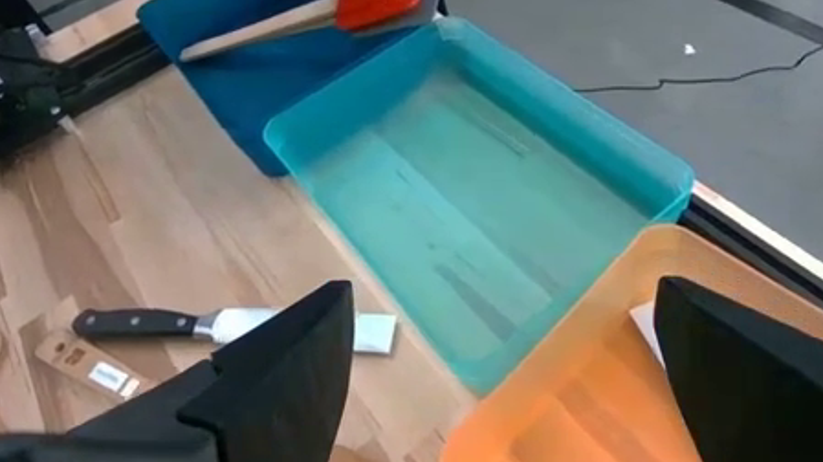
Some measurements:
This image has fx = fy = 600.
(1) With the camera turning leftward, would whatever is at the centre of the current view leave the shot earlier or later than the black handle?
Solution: earlier
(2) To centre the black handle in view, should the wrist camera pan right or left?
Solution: left
